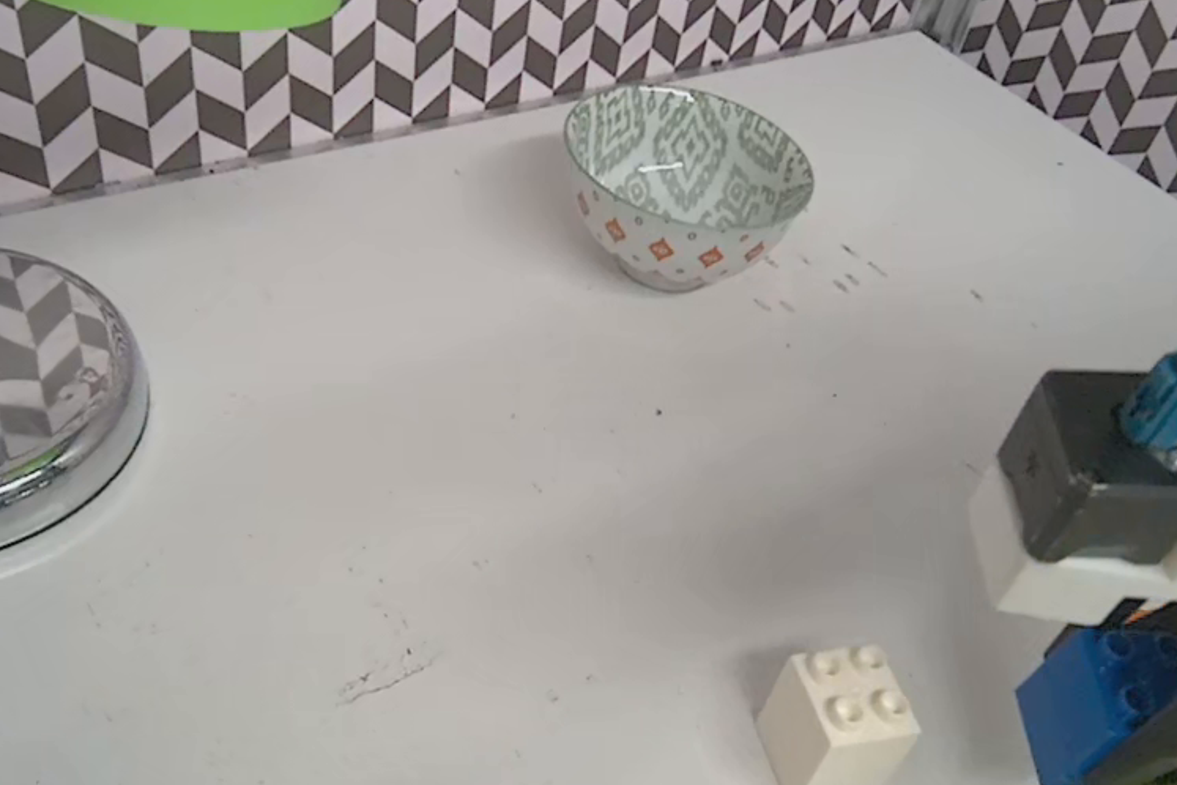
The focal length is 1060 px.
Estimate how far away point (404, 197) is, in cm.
51.2
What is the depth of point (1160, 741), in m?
0.279
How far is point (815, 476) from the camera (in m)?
0.432
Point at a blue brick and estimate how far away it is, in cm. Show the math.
Pixel: (1106, 680)
Edge pixels: (1031, 748), (1156, 635)
Apparent size = sqrt((1156 - 1031)^2 + (748 - 635)^2) = 169 px
Physical size ≈ 4.9 cm
Distance = focal length * physical size / apparent size = 1060 * 4.9 / 169 = 30.7 cm
